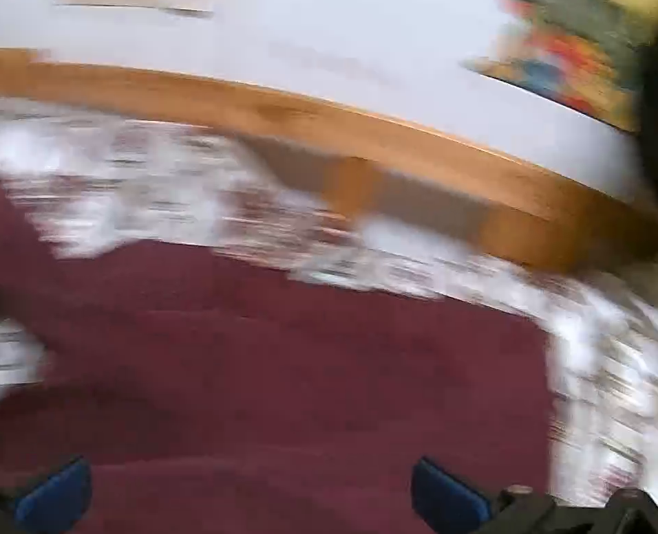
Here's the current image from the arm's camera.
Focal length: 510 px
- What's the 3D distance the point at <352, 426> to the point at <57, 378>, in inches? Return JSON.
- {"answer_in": 6.8}
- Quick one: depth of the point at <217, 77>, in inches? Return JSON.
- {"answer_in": 24.6}
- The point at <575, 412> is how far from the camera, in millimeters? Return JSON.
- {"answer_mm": 337}
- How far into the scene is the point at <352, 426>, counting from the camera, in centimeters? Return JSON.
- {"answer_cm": 29.3}
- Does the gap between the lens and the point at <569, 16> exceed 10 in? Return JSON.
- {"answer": true}
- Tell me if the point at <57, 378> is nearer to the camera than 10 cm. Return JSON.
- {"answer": false}
